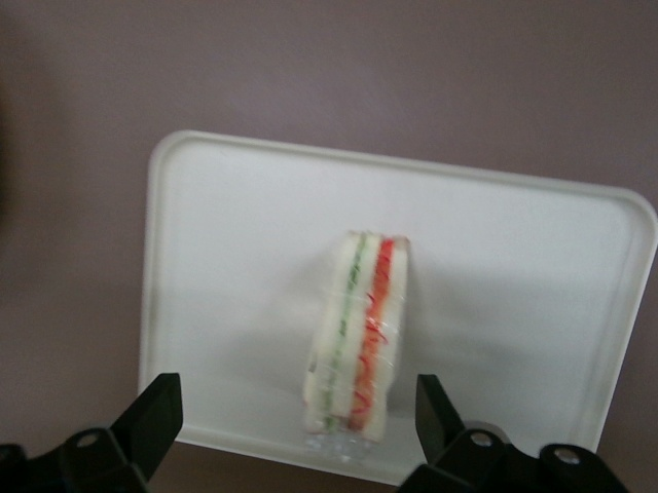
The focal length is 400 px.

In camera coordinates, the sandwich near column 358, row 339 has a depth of 10.1 inches.
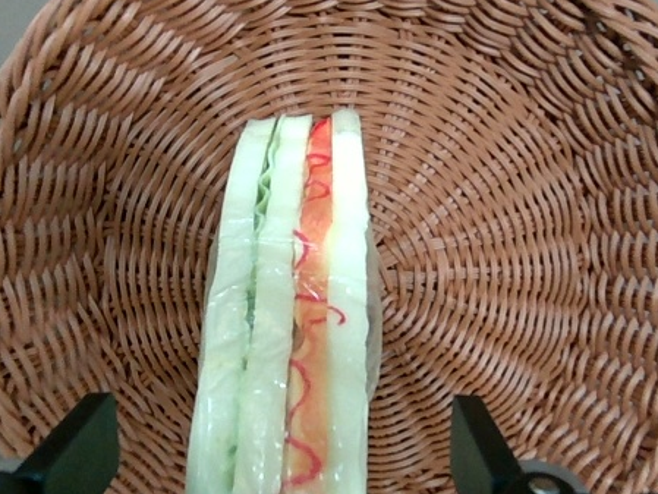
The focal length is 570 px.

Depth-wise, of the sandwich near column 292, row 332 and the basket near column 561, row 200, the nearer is the sandwich.
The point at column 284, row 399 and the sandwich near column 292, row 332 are 0.8 inches apart.
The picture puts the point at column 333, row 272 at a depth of 7.1 inches.
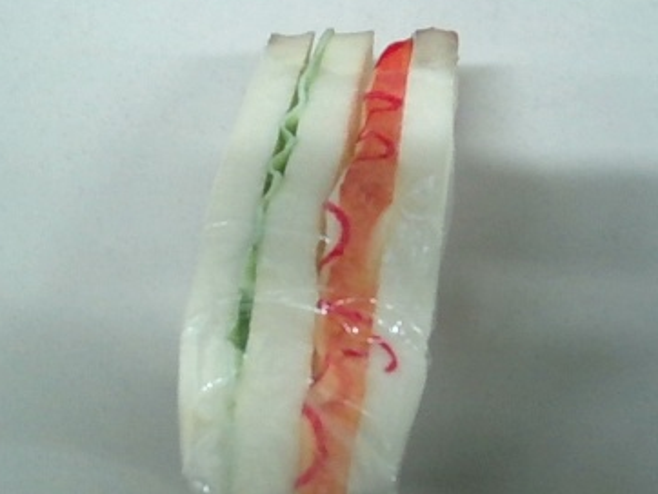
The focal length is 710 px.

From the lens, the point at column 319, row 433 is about 4.8 inches away.
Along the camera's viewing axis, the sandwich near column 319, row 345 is 5.1 inches out.
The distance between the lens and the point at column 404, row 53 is 6.8 inches.
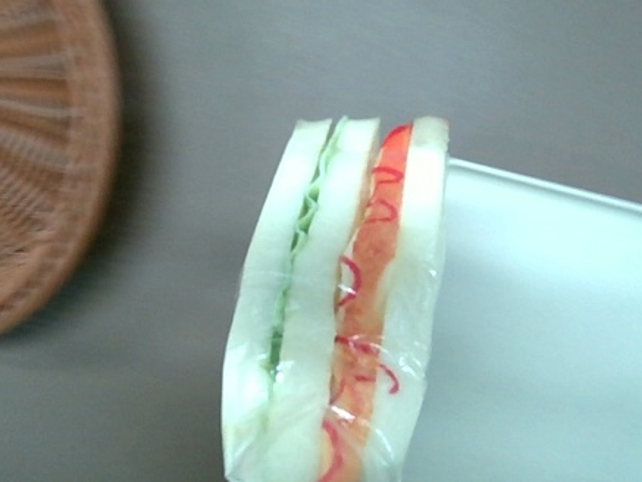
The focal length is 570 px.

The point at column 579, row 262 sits 12.8 inches from the camera.
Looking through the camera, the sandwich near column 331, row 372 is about 5.3 inches away.
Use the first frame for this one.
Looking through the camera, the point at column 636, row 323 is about 11.9 inches away.
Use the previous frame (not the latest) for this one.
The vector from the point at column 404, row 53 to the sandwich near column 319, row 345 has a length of 3.2 inches.
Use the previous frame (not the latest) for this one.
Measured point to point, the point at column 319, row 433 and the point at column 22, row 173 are 6.4 inches apart.
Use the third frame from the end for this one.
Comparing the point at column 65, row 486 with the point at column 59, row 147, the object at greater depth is the point at column 59, row 147.
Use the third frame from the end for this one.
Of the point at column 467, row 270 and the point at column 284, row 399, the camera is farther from the point at column 467, row 270.
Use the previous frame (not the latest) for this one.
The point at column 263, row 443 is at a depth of 4.9 inches.
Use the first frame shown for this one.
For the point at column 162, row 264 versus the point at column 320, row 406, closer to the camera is the point at column 320, row 406.
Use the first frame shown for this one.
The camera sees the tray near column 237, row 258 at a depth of 12.9 inches.
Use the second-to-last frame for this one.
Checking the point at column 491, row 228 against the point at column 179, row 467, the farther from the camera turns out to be the point at column 179, row 467.
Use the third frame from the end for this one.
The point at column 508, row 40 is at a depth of 8.9 inches.
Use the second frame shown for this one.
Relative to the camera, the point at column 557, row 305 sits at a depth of 10.1 inches.
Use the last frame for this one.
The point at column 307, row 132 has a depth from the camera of 7.3 inches.
